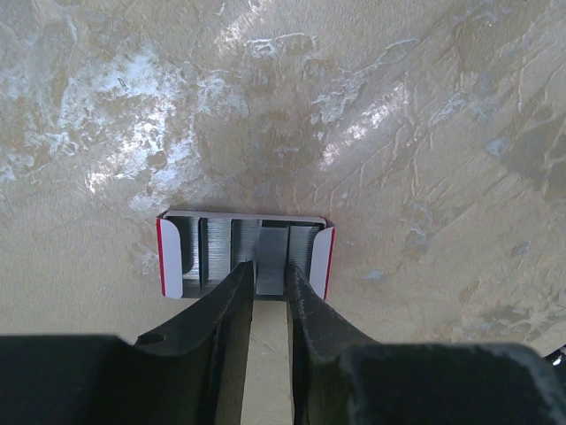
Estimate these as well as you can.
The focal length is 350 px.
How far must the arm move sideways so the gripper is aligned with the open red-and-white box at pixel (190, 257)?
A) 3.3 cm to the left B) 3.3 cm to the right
A
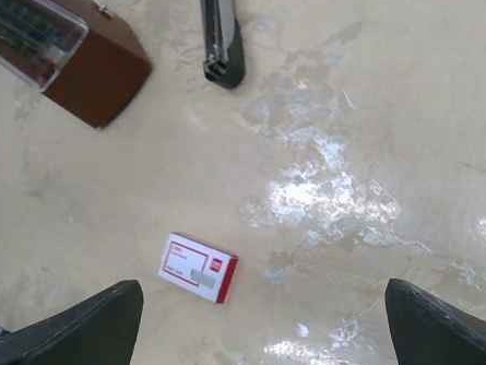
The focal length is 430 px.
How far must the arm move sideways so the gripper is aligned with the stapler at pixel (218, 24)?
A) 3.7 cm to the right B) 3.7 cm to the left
B
